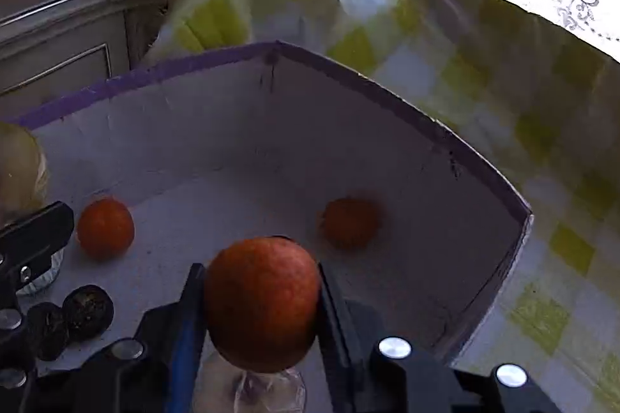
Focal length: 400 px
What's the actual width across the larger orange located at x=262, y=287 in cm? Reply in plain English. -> The true width of the larger orange located at x=262, y=287 is 2.9 centimetres.
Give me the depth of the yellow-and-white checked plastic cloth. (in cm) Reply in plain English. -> The yellow-and-white checked plastic cloth is at a depth of 26.3 centimetres.
